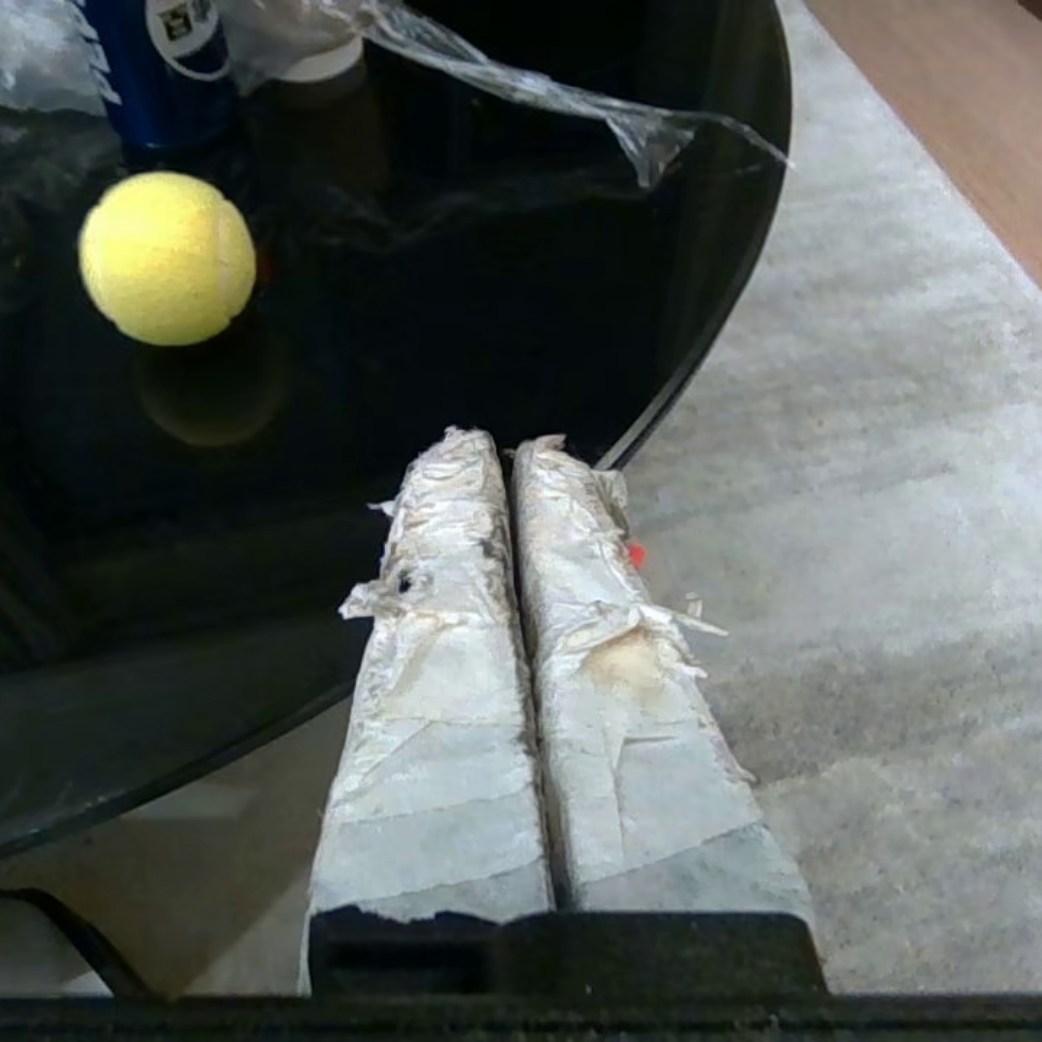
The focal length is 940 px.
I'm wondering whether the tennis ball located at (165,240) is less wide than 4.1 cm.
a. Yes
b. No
b.

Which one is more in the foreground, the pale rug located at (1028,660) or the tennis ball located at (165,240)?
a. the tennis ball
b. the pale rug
a.

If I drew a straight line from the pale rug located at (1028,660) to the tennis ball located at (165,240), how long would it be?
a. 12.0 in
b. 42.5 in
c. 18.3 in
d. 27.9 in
d.

